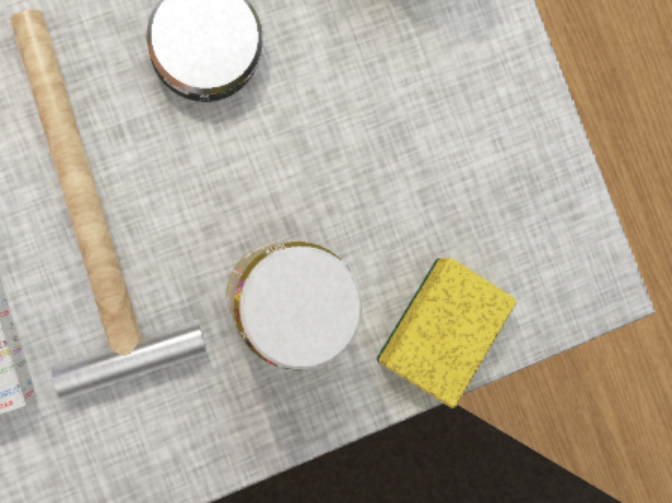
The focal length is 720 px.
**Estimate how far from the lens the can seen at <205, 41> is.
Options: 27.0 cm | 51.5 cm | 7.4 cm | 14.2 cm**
51.5 cm

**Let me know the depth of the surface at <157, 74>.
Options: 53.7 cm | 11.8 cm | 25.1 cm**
53.7 cm

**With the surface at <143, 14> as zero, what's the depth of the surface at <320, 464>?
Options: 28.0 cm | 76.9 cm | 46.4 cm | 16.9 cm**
76.9 cm

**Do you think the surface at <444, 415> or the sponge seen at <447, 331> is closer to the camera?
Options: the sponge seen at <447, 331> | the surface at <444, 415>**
the sponge seen at <447, 331>

